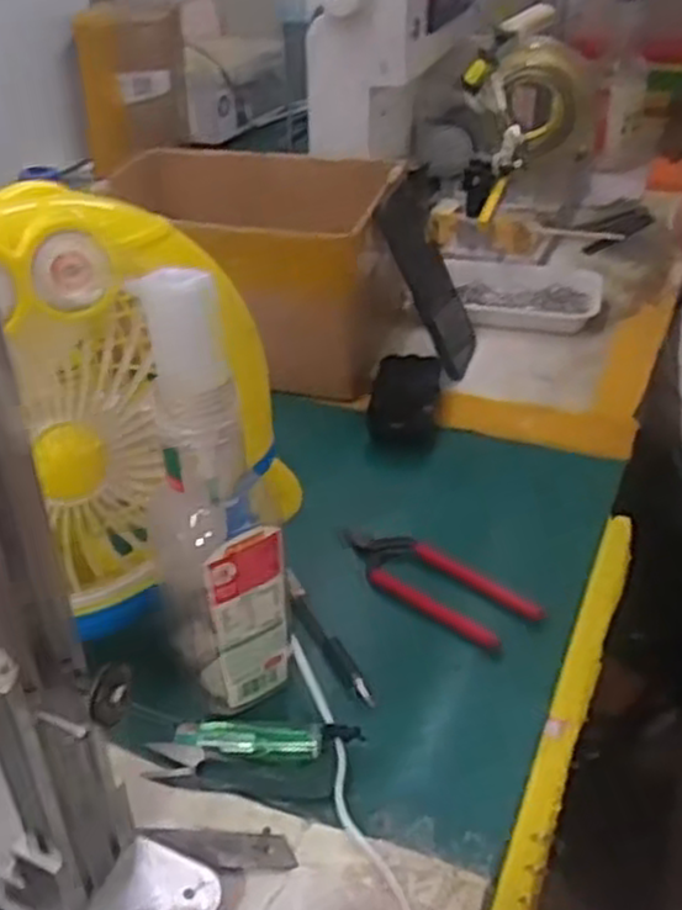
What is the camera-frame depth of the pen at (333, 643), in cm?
54.4
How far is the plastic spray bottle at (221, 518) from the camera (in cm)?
45.6
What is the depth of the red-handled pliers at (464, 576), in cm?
57.1
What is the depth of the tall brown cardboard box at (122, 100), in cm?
130.3
